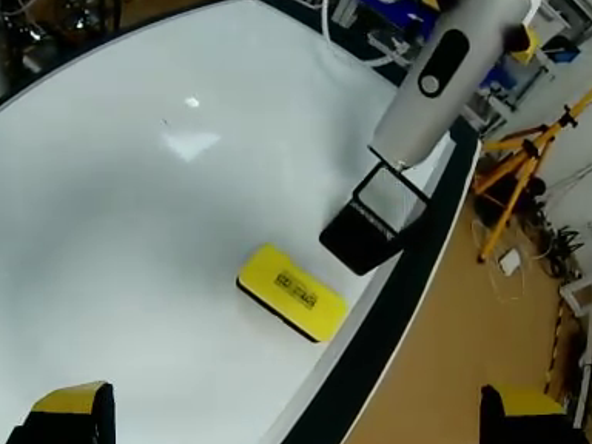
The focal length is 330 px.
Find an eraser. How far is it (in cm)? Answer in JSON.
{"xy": [290, 293], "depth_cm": 31.7}
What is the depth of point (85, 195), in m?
0.31
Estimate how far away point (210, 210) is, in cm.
35.1
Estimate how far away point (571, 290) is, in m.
1.76
